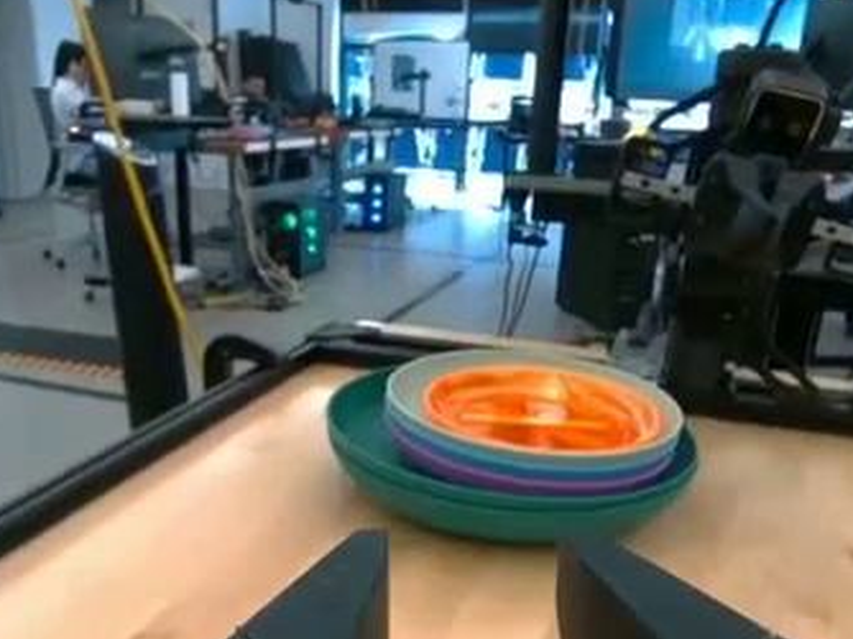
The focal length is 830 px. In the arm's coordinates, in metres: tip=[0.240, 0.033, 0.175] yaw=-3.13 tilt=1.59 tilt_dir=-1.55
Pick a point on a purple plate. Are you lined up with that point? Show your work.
Purple plate: pixel (529, 486)
Where the gripper would land if it went straight down: below the picture
Gap right in the picture ≈ 0.069 m
Gap up in the picture ≈ 0.353 m
Picture right, in the arm's axes = (cos(yaw), sin(yaw)) = (cos(-3.13), sin(-3.13)) = (-1.000, -0.012)
Picture up, in the arm's axes = (-sin(yaw), cos(yaw)) = (0.012, -1.000)
Move = gap right × picture right + gap up × picture up = 0.069 × (-1.000, -0.012) + 0.353 × (0.012, -1.000) = (-0.065, -0.354) m
Target = tip + move = (0.240, 0.033) + (-0.065, -0.354) = (0.175, -0.321) m
Length of the move = √((-0.065)² + (-0.354)²) = 0.360 m
Lined up (within 0.02 m)? 0.360 ≥ 0.02, so no
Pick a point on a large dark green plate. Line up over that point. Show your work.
Large dark green plate: pixel (468, 497)
Where the gripper would land if it went straight down: below the picture
Gap right in the picture ≈ 0.032 m
Gap up in the picture ≈ 0.345 m
Picture right, in the arm's axes = (cos(yaw), sin(yaw)) = (cos(-3.13), sin(-3.13)) = (-1.000, -0.012)
Picture up, in the arm's axes = (-sin(yaw), cos(yaw)) = (0.012, -1.000)
Move = gap right × picture right + gap up × picture up = 0.032 × (-1.000, -0.012) + 0.345 × (0.012, -1.000) = (-0.028, -0.345) m
Target = tip + move = (0.240, 0.033) + (-0.028, -0.345) = (0.212, -0.312) m
Length of the move = √((-0.028)² + (-0.345)²) = 0.346 m
Lined up before the move (within 0.02 m)? 0.346 ≥ 0.02, so no
